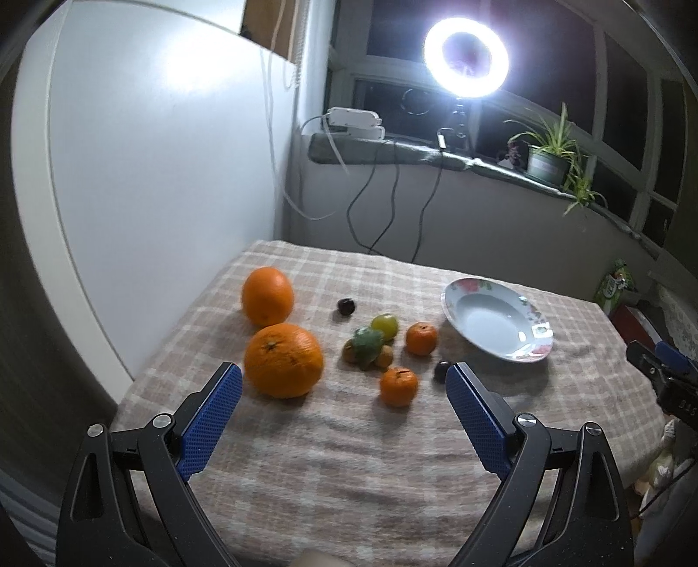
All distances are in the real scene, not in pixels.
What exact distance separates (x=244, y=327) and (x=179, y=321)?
3.78 inches

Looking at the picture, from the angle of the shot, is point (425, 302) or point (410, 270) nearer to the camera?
point (425, 302)

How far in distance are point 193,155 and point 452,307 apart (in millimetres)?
402

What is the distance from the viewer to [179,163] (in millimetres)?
260

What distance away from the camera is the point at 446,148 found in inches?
25.96

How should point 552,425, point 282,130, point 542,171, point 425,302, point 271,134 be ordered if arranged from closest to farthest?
point 552,425 → point 425,302 → point 271,134 → point 282,130 → point 542,171

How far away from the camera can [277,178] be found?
1.964 feet

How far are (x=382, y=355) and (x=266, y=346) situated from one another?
120mm

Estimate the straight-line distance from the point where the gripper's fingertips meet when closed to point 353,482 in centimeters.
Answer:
12.3

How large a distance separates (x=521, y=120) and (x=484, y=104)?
0.237 meters

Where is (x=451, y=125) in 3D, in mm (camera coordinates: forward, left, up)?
(650, -324, 494)

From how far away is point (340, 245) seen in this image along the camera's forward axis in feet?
2.491

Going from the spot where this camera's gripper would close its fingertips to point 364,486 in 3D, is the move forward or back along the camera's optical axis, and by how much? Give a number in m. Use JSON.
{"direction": "forward", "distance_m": 0.038}

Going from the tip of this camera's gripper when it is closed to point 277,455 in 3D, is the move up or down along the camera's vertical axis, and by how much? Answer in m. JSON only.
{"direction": "down", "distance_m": 0.100}

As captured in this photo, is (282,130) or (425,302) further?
(282,130)

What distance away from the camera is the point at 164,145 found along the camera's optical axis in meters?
0.220

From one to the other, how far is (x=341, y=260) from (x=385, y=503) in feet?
1.229

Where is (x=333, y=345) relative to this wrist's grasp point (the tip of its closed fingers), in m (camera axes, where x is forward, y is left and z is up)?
(0.169, 0.012, -0.028)

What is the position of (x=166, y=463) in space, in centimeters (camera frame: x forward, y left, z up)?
(4.7, 4.6, -4.5)

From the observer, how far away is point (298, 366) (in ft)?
0.704

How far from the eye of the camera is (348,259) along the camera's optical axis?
46.4cm

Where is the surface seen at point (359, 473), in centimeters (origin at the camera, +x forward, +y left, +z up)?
(17.9, -1.2, -14.6)

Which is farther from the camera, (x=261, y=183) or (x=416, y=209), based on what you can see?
(x=416, y=209)

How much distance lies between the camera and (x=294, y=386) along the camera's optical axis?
21.6cm

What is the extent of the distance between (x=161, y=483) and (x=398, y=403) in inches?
8.54

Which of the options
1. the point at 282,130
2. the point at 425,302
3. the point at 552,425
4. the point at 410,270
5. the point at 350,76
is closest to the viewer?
the point at 552,425

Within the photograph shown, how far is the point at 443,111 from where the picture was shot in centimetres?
113.7
